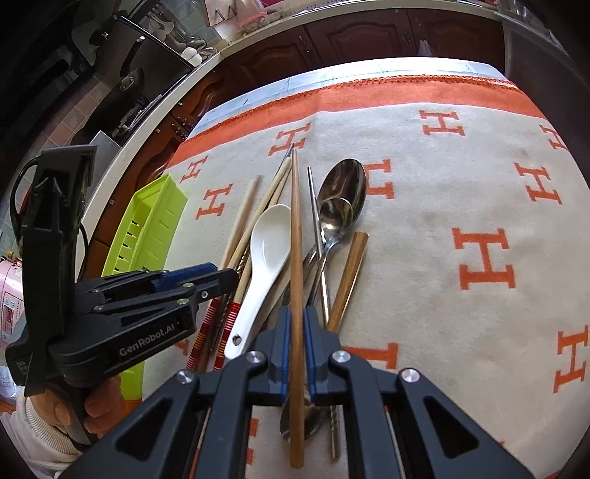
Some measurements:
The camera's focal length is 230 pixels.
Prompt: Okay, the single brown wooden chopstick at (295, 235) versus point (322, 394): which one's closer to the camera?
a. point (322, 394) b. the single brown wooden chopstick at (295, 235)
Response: a

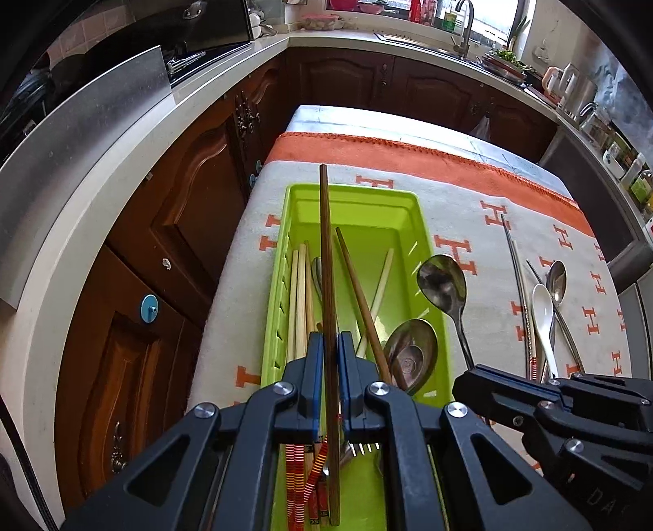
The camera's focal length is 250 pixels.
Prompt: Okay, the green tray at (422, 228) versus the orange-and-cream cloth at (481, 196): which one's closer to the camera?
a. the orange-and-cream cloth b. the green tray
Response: b

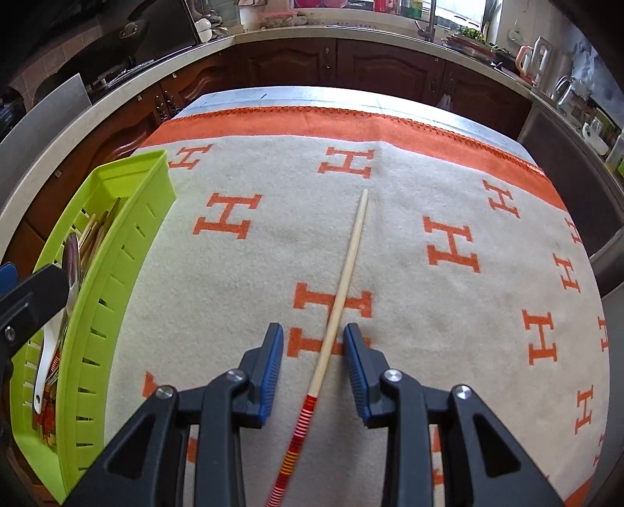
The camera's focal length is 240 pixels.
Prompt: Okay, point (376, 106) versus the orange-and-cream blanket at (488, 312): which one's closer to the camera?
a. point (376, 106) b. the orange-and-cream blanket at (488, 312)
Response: b

